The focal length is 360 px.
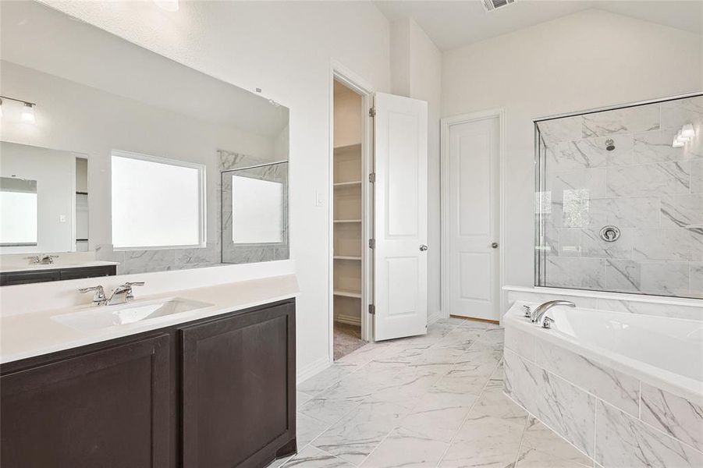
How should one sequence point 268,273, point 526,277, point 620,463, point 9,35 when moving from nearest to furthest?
point 9,35, point 620,463, point 268,273, point 526,277

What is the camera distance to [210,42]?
1.83 meters

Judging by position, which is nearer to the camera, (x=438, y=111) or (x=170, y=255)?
(x=170, y=255)

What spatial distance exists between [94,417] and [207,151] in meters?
1.27

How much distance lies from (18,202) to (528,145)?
13.1ft

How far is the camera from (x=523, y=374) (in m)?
2.09

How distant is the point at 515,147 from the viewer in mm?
3818

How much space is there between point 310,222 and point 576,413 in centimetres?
185

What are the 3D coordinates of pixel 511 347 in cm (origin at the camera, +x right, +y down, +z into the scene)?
(100, 71, 224)

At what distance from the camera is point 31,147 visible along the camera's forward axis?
1219 millimetres

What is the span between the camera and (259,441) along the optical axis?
1480mm

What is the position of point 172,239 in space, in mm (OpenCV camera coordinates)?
(-831, 24, 1672)

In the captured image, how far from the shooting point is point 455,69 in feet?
13.9

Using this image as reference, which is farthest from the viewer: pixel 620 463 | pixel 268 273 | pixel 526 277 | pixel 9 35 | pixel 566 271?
pixel 526 277

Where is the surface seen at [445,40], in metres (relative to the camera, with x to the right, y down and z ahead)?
(1.06, -2.18, 4.04)

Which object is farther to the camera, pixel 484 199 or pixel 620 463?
pixel 484 199

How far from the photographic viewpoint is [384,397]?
2.22 m

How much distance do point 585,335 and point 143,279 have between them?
2.57 meters

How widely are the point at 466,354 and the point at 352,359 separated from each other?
0.96 m

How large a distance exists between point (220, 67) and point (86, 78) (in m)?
0.67

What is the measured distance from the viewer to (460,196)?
4.18 m

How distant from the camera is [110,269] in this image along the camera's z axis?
56.0 inches

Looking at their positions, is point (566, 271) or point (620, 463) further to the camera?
point (566, 271)
